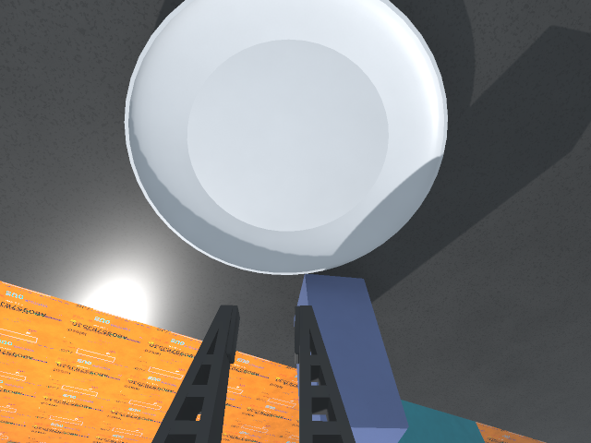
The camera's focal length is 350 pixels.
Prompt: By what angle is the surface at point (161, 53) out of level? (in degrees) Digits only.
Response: 31

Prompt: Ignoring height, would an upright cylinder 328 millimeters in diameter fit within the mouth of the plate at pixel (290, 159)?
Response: nope

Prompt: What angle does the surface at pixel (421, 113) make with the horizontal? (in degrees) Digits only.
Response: 22

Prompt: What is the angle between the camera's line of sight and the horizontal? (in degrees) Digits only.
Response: 55

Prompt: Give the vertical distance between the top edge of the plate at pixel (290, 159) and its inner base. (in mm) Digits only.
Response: 15

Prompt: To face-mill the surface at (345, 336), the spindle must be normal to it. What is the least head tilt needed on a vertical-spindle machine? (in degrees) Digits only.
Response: 90

